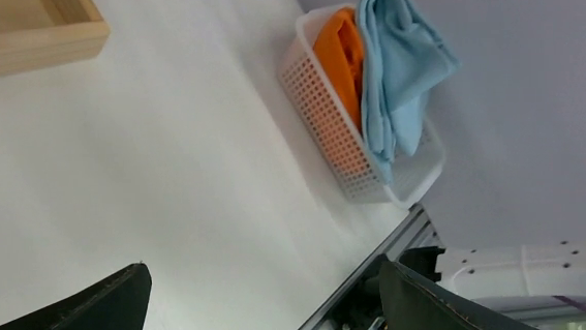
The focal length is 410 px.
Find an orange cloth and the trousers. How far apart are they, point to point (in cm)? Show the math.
Orange cloth: at (338, 39), depth ≈ 58.6 cm
Trousers: at (400, 60), depth ≈ 60.6 cm
Difference across the image ≈ 10.0 cm
Depth difference = 60.6 − 58.6 = 2.0 cm
Straight-line distance = √(difference across the image² + depth difference²) = √(10.0² + 2.0²) = 10.2 cm
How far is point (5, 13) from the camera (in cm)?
43.7
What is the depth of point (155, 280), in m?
0.47
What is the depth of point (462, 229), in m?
0.85
